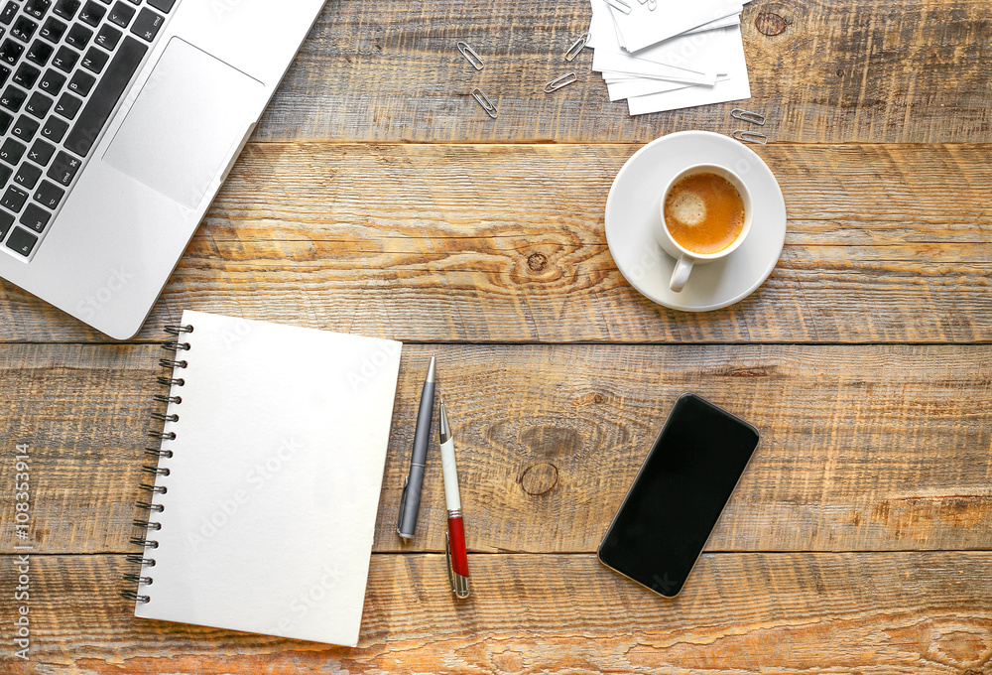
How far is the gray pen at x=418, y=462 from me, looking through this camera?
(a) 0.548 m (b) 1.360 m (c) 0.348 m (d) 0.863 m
a
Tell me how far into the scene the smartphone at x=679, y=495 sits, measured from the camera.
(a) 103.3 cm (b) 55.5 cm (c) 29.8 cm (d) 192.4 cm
b
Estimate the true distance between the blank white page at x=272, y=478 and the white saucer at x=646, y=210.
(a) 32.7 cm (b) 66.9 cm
a
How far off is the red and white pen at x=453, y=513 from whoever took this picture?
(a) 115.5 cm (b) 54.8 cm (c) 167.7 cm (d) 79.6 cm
b
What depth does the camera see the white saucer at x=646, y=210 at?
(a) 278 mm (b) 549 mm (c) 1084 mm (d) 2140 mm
b
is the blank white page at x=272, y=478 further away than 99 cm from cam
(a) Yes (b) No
b
